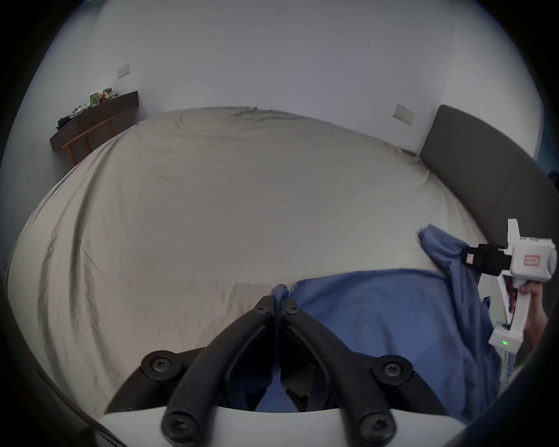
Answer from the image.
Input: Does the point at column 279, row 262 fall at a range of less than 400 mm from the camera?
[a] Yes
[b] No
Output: a
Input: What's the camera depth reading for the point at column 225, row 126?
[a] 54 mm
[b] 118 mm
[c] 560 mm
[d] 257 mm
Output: c
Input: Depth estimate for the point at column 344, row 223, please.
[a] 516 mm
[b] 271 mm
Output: b
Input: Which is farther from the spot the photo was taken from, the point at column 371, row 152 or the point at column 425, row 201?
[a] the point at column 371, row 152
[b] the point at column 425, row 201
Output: a
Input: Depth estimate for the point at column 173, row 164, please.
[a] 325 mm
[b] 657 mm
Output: a
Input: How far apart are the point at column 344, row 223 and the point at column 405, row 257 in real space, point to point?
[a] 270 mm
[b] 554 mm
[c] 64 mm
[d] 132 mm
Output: d
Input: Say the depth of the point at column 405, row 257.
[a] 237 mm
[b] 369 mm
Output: a
